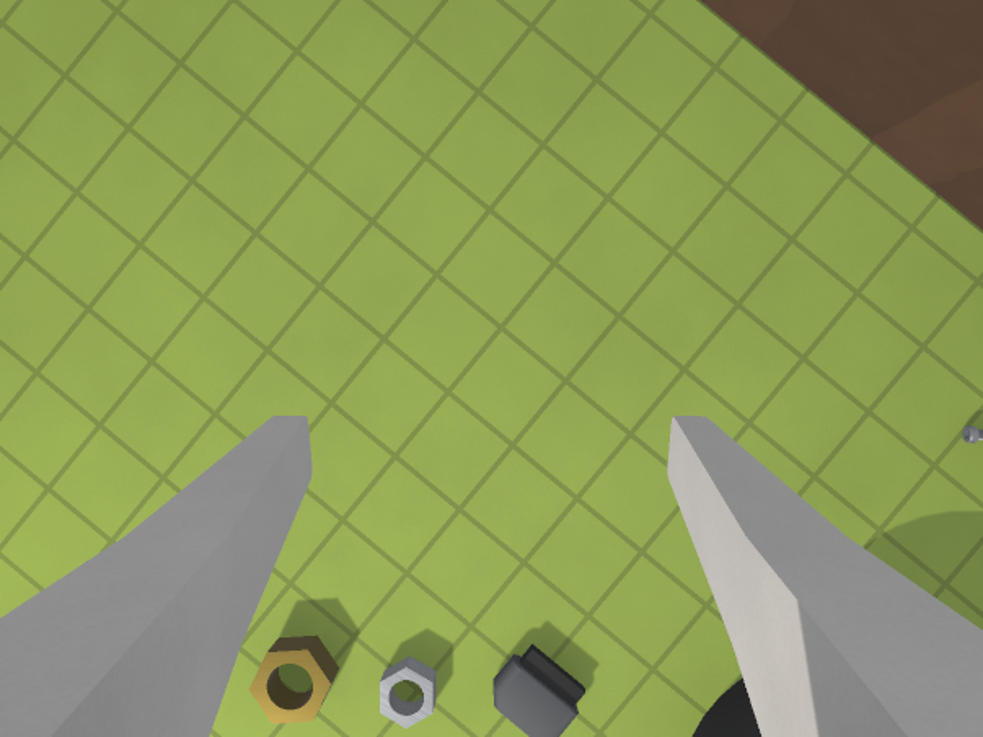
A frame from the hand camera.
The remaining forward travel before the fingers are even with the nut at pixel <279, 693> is 7 centimeters.
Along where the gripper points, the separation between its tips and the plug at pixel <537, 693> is 6 centimeters.
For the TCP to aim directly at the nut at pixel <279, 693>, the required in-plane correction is 8 centimeters left and 13 centimeters down.
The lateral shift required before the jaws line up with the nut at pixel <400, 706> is 3 centimeters left.
